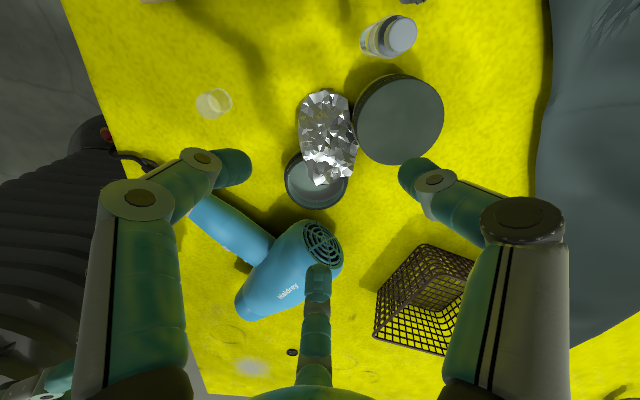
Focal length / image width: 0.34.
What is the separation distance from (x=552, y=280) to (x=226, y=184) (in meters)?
0.114

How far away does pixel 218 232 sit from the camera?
0.805ft

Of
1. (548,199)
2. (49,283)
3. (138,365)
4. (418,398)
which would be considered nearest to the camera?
(138,365)

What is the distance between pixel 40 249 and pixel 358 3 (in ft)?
1.934

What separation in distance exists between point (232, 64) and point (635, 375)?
87.7cm

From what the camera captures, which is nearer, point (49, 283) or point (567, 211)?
point (567, 211)

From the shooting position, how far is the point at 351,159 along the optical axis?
0.699ft

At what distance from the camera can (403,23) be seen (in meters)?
0.104

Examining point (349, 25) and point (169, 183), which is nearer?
point (169, 183)

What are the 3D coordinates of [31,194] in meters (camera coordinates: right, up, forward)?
(-0.632, 0.012, 0.514)

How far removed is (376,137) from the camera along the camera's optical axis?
0.604 feet

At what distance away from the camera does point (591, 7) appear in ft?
0.498

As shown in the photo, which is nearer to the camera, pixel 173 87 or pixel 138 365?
pixel 138 365

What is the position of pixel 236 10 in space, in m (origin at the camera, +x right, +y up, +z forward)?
(-0.062, 0.141, 0.175)

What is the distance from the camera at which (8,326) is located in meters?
0.308

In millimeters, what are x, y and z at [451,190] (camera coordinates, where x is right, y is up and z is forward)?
(48, 3, 85)

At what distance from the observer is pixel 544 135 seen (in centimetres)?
20.5

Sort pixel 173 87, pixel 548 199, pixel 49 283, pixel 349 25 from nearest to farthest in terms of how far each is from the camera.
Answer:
1. pixel 349 25
2. pixel 173 87
3. pixel 548 199
4. pixel 49 283

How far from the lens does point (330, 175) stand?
215 millimetres

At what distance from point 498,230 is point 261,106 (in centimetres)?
20.1

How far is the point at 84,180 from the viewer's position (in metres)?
0.582

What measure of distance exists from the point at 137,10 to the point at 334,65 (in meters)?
0.153

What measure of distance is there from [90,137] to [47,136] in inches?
20.44
